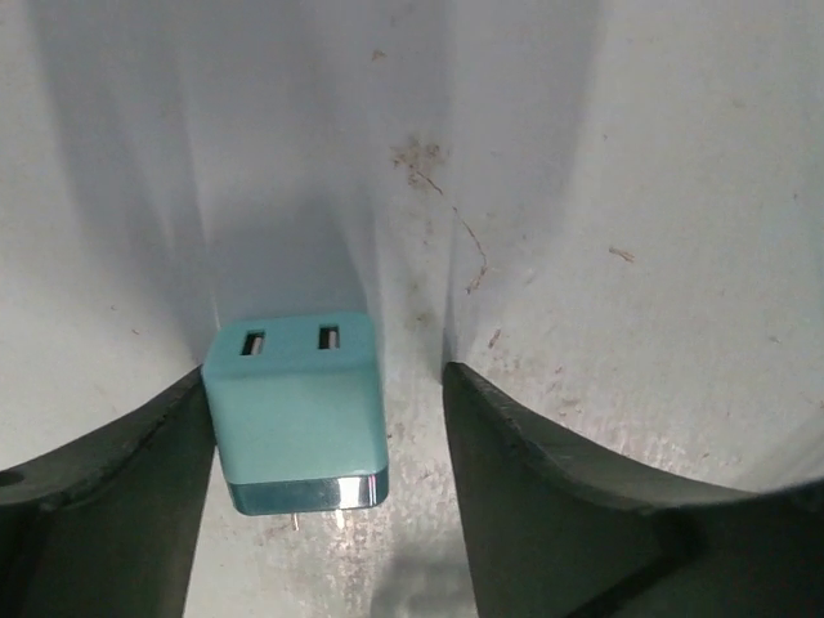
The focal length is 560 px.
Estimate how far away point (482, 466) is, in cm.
11.0
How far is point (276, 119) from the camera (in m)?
0.120
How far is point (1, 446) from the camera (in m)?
0.164
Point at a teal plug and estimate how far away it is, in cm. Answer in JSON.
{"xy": [292, 383], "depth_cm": 12.0}
